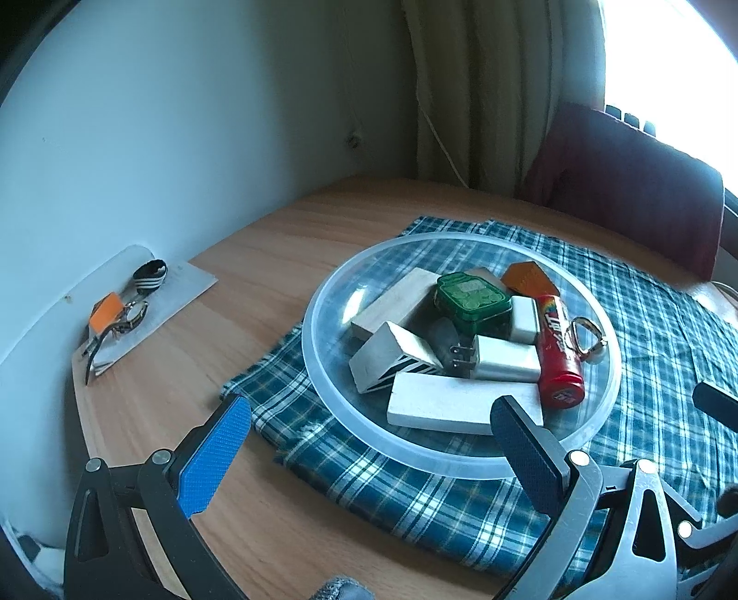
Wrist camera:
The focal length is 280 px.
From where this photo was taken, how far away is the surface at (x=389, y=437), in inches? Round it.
Estimated at 5in.
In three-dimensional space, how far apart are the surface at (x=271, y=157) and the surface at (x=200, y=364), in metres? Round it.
I get 0.40m.
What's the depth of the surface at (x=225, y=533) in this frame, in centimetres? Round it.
11cm.
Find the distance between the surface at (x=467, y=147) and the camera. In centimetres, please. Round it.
Its depth is about 62cm.
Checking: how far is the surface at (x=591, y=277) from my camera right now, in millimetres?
Roughly 266mm from the viewpoint.
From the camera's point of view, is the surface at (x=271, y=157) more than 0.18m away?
Yes
